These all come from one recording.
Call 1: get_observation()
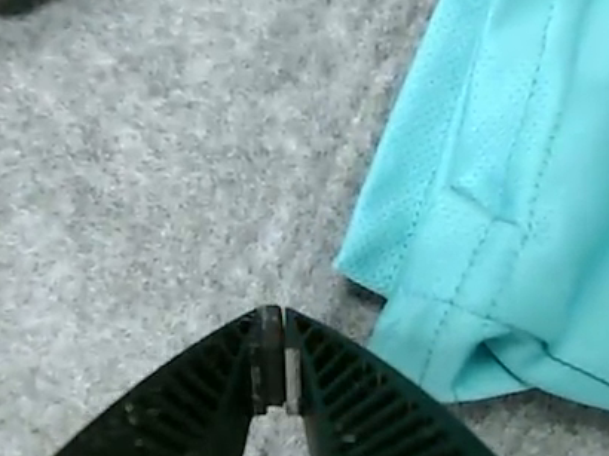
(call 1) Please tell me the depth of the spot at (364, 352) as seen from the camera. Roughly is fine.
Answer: 4 inches.
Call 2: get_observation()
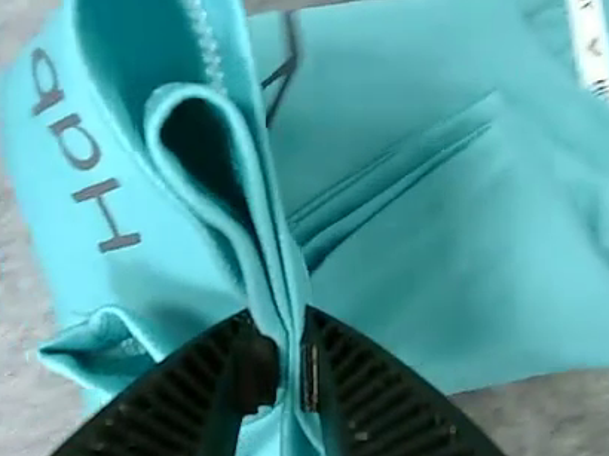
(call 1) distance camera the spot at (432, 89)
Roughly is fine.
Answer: 5 inches.
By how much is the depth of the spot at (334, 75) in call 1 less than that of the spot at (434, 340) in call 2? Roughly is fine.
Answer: 3 inches.
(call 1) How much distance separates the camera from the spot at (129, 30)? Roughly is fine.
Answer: 6 inches.
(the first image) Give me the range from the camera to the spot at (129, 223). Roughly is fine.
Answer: 6 inches.
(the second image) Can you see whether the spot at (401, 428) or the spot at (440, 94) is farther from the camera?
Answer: The spot at (440, 94).
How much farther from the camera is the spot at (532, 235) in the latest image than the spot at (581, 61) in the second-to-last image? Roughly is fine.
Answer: 4 inches.
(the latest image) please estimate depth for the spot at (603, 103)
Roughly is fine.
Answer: 8 inches.
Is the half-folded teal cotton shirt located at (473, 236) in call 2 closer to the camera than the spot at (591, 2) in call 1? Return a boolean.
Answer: False
